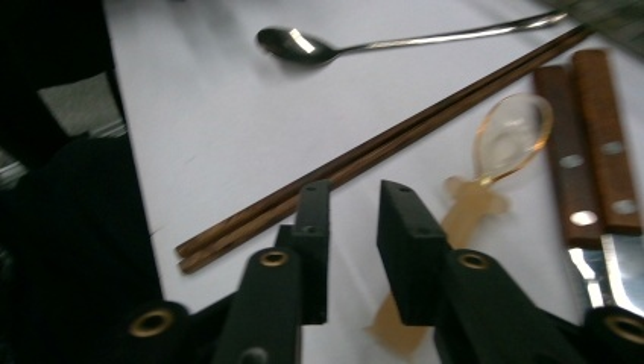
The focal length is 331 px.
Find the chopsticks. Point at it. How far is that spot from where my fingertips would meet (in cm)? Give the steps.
Where the fingertips would meet: at (348, 200), depth: about 11.2 cm
Chopsticks: at (364, 161), depth: about 16.3 cm
Ahead = object depth - fingertip depth = 16.3 - 11.2 = 5.1 cm
Right of the fingertips: about 1.3 cm
Down from the fingertips: about -1.7 cm
Straight-line distance = sqrt(ahead^2 + right^2 + down^2) = sqrt(5.1^2 + 1.3^2 + (-1.7)^2) = 5.5 cm
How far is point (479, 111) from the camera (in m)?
0.172
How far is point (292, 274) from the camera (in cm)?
6.6
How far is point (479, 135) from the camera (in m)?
0.160
